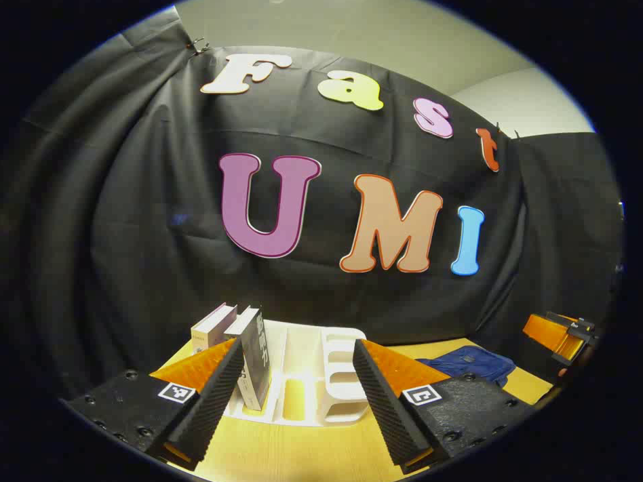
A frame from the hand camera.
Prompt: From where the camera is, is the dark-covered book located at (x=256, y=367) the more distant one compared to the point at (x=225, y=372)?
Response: Yes

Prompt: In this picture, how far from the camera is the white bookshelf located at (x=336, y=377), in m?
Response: Looking through the camera, the white bookshelf located at (x=336, y=377) is about 0.304 m away.

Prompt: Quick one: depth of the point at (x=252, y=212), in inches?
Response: The estimated depth of the point at (x=252, y=212) from the camera is 20.7 in.

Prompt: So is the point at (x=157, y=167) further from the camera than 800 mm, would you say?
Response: No

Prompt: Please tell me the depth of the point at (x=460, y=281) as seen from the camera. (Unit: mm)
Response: The point at (x=460, y=281) appears at a camera distance of 692 mm.

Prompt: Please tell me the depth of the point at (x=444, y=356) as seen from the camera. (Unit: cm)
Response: Relative to the camera, the point at (x=444, y=356) sits at a depth of 50.4 cm.

